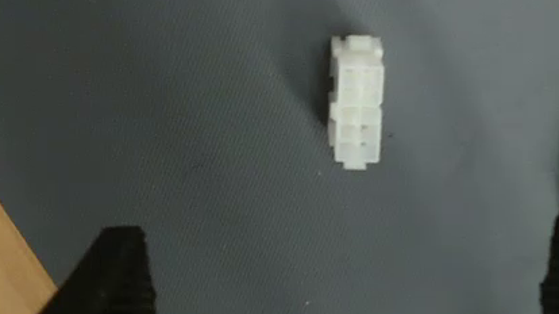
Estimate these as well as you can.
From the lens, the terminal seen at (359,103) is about 0.175 m away.
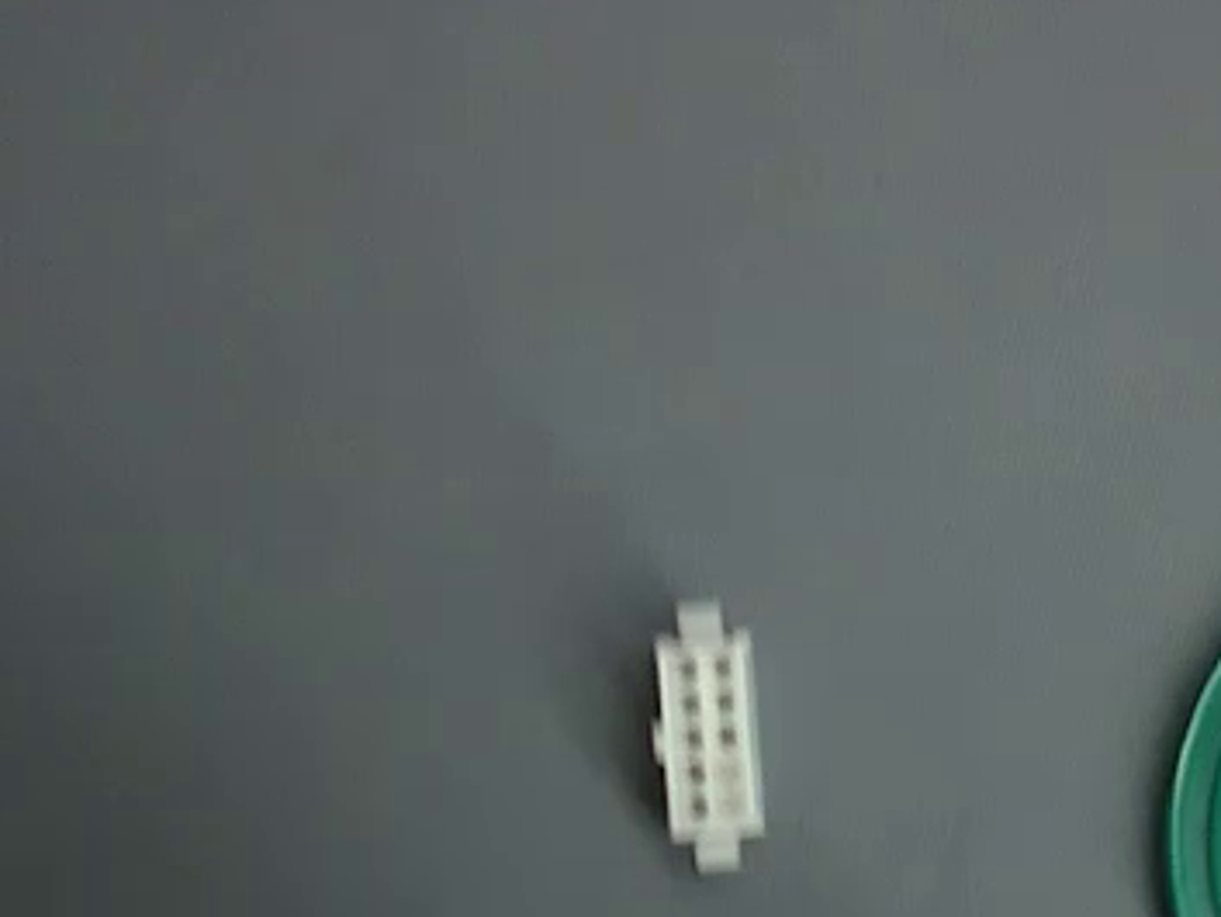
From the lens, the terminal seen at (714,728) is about 0.244 m away.
